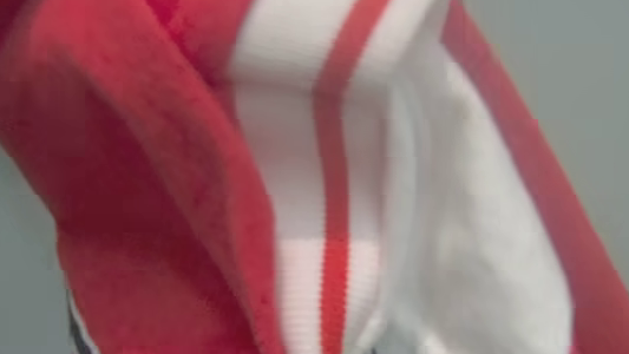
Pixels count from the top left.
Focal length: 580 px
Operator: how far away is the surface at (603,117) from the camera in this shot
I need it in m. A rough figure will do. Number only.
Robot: 0.68
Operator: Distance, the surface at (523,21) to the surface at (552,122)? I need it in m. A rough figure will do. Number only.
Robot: 0.12
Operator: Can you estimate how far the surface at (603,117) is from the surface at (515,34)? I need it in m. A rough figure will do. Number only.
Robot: 0.14
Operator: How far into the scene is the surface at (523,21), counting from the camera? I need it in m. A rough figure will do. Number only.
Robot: 0.71
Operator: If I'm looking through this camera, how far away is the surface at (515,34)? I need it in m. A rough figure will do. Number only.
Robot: 0.73
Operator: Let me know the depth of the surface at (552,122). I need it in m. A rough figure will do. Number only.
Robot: 0.73
